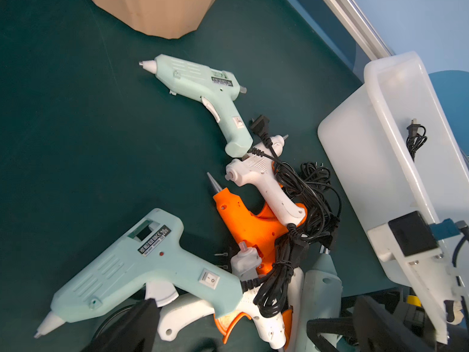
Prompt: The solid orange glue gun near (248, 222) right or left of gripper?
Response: left

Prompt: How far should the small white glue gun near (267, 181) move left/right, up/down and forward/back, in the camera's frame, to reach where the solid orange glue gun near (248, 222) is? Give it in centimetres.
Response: left 2.1 cm; down 4.2 cm; back 1.3 cm

